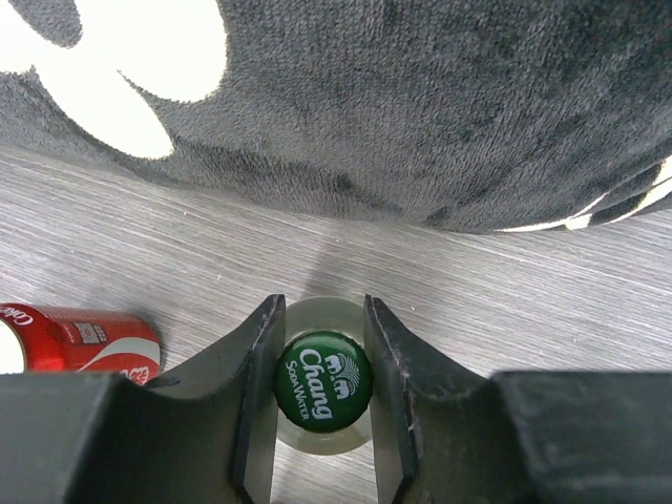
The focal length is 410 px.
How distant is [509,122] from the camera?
4.75 inches

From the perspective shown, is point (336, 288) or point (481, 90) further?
point (336, 288)

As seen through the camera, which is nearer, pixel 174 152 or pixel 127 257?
pixel 174 152

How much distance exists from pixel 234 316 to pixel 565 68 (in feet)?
0.784

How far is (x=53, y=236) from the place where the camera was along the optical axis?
0.310 m

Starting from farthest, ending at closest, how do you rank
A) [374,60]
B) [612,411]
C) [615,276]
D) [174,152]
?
[615,276]
[174,152]
[374,60]
[612,411]

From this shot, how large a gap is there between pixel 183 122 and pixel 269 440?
0.104 m

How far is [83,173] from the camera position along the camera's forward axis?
1.041 ft

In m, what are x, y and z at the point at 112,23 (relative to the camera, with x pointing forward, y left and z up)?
(0.110, 0.059, 0.063)

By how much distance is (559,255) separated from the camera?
27.4 centimetres

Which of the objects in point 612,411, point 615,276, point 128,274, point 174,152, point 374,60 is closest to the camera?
point 612,411

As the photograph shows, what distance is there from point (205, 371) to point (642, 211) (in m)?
0.275

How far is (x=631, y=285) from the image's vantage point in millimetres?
267

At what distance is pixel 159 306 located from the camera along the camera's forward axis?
292mm

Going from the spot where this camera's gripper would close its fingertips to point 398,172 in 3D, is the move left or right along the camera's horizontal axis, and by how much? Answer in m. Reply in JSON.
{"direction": "right", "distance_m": 0.026}

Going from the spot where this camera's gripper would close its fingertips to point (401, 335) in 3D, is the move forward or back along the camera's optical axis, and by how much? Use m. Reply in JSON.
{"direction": "back", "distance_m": 0.046}

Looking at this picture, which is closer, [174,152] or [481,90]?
[481,90]

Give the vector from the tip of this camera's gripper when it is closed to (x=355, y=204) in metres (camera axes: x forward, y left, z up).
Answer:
(0.026, -0.013, 0.040)

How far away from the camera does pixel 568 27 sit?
0.316 ft

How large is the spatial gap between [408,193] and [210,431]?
0.120 meters

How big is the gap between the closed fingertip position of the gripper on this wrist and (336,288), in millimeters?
134

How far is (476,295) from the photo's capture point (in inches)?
10.80

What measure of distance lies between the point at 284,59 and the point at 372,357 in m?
0.085

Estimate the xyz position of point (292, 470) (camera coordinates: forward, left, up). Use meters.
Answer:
(0.264, 0.024, -0.138)

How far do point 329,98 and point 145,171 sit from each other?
108 millimetres

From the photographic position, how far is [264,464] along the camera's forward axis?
0.339 feet

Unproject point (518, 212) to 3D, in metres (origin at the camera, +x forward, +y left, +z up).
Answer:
(0.171, -0.078, 0.018)
